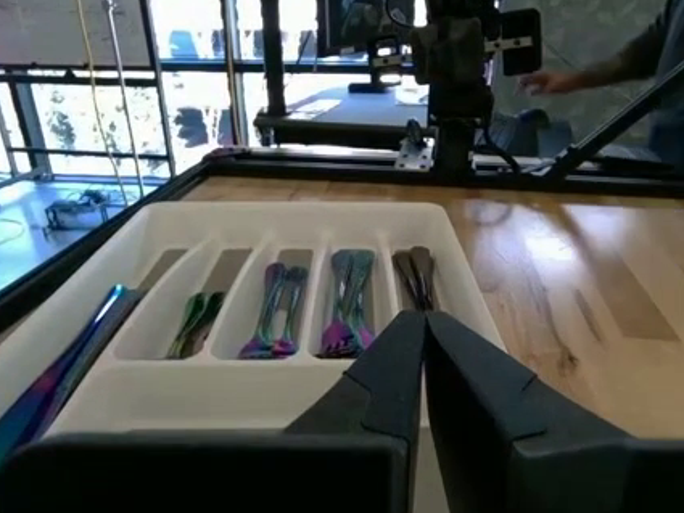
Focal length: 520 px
What's the depth of the spot at pixel <482, 253> in this frame? -> about 56.7 centimeters
I'd like to know the distance between the spot at pixel <359, 251> and the spot at pixel <482, 253>. -> about 13.7 centimeters
What's the depth of the spot at pixel <359, 251> in this frame? -> about 54.4 centimeters
how far away is the spot at pixel <432, 214> from the camera in this shot -> about 53.5 centimeters
So how far is the spot at pixel <407, 235> from the spot at pixel <432, 214>? -> about 3.5 centimeters
What's nearer the camera in this picture, the spot at pixel <50, 45> or the spot at pixel <407, 235>? -> the spot at pixel <407, 235>
Estimate how far from the lens the spot at pixel <329, 13> is. -> about 115.7 centimeters
How far is the spot at pixel <520, 163> to the spot at pixel <329, 13>? -> about 62.3 centimeters
